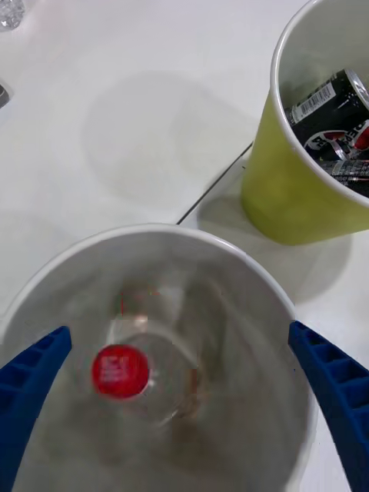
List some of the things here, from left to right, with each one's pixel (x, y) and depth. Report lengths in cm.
clear plastic bottle: [143, 344], 37.0 cm
white bucket: [250, 433], 23.8 cm
yellow-green bucket: [291, 200], 28.1 cm
black soda can: [331, 123], 28.6 cm
black soda can: [353, 174], 26.7 cm
black object: [356, 168], 26.9 cm

